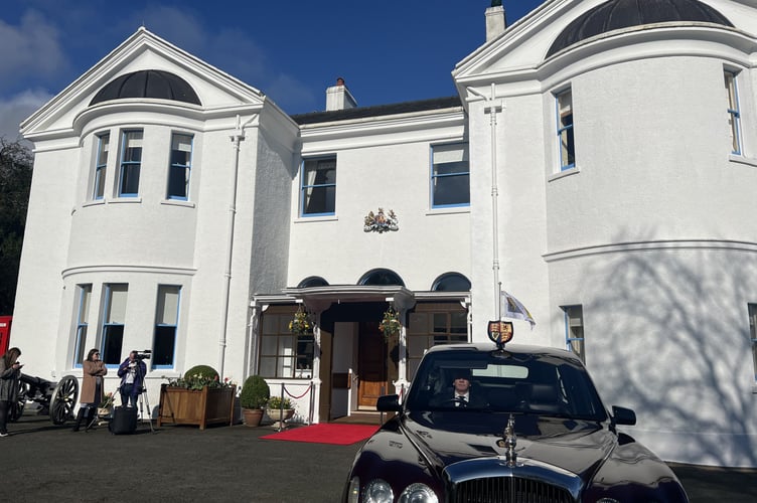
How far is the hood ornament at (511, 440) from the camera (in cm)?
336.9
